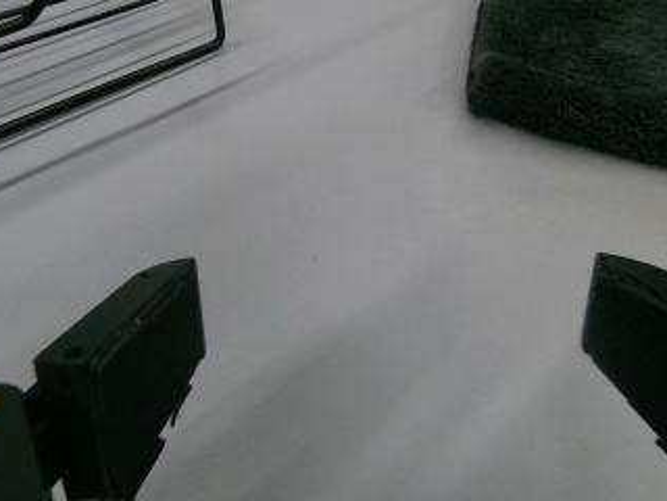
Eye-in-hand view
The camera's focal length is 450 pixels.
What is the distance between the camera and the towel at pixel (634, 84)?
18.8 cm
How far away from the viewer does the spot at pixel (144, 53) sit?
21.8 cm
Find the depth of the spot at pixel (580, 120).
18.9 cm
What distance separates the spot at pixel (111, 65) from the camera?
21.2 cm
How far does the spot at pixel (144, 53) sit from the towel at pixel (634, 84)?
22.2 cm
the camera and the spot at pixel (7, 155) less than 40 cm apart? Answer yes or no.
yes
